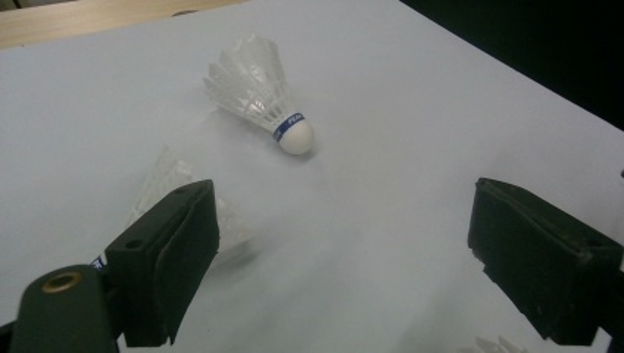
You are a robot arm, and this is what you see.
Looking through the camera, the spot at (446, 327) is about 0.175 m away.
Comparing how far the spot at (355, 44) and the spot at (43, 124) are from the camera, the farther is the spot at (355, 44).
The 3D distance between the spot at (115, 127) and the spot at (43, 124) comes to 0.044 m.
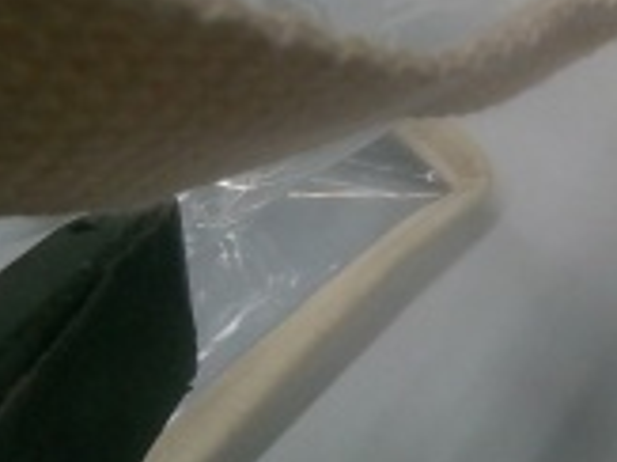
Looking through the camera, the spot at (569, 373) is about 0.157 m away.
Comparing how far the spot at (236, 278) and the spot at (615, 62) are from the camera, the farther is the spot at (615, 62).
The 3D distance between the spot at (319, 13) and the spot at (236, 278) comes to 0.093 m.
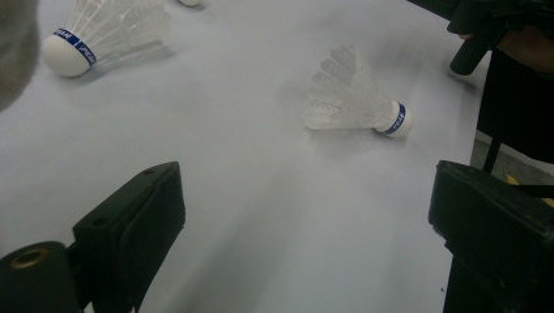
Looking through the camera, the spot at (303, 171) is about 0.186 m away.
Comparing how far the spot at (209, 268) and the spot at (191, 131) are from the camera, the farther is the spot at (191, 131).
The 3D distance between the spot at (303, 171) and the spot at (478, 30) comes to 0.157 m.
